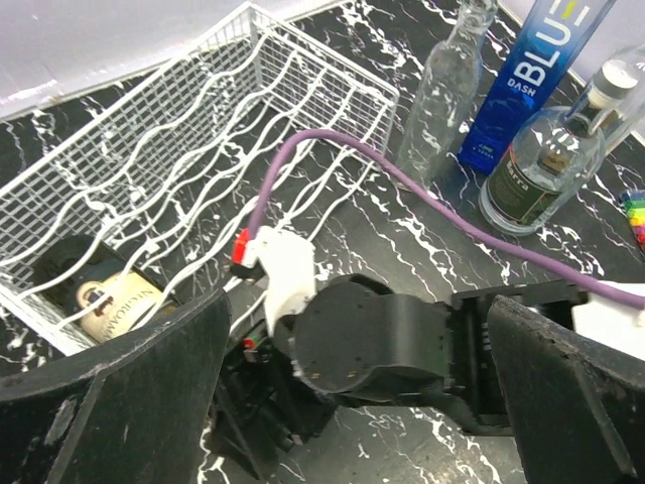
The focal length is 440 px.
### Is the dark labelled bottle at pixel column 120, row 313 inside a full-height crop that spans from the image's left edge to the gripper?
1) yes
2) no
1)

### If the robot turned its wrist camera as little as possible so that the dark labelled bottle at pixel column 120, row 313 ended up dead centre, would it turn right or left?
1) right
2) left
2)

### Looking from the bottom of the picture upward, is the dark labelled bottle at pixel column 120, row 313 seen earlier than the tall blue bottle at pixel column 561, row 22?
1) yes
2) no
1)

